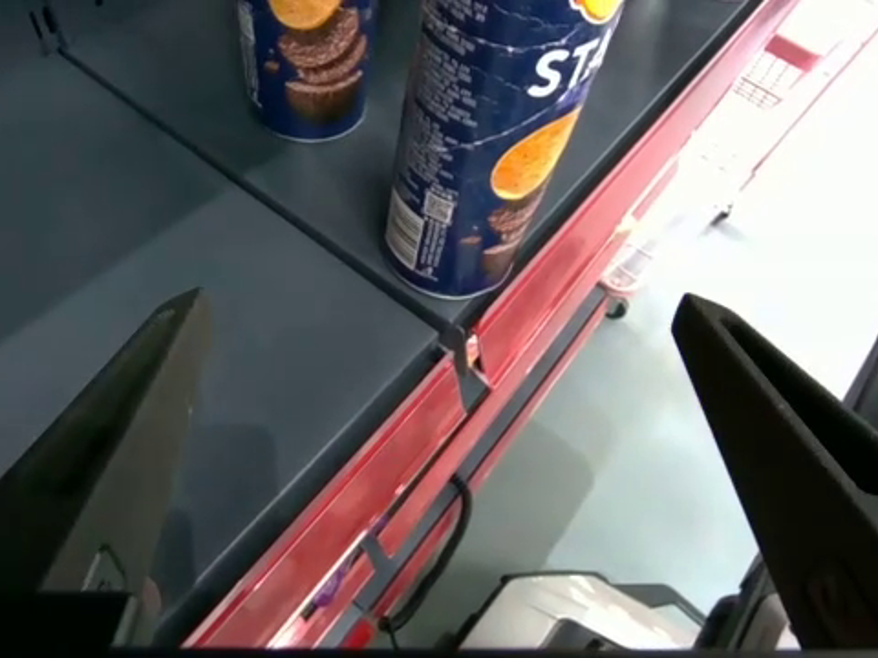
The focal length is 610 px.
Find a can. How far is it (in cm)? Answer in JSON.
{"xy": [509, 55], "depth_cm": 19.0}
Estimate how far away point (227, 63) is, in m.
0.367
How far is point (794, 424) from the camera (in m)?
0.092
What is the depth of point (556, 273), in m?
0.341
